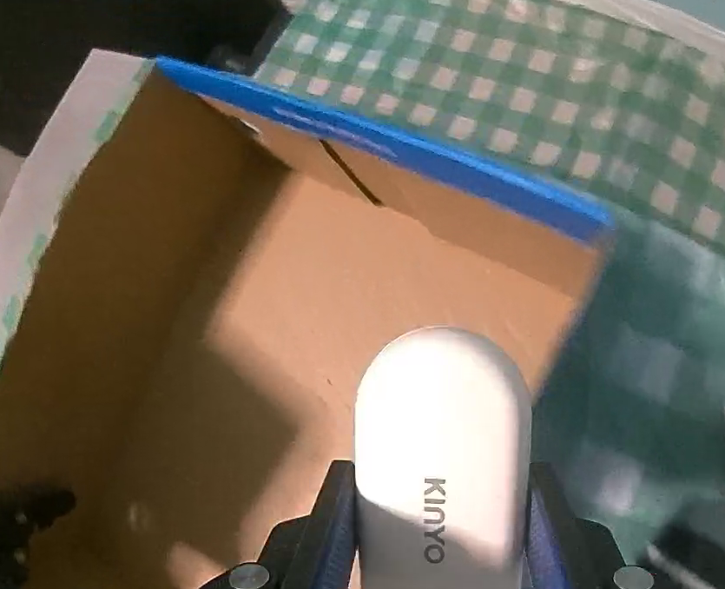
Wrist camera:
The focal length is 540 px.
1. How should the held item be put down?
Lower it gently to the bottom of the box before opening the jaws, so it doesn't drop.
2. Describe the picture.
A gripper holds a white, rounded object over an open cardboard box on a table with a checked cloth.
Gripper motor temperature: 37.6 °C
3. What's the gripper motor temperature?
37.6 °C
4. Depth-wise, point <708, 444> or the box at <184, 301>: which comes first?
Point <708, 444>.
5. From the camera's viewpoint, is the green checked cloth at <722, 154> closer in than the point at <706, 553>? Answer yes or no.
No.
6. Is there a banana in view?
No, there is no banana in view.
7. Tell me how far into the scene the white pill-shaped case marked KINYO at <440, 486> sits, measured from the camera. Answer in cm. Round it. Say it as you would aloud.
Nine centimetres.
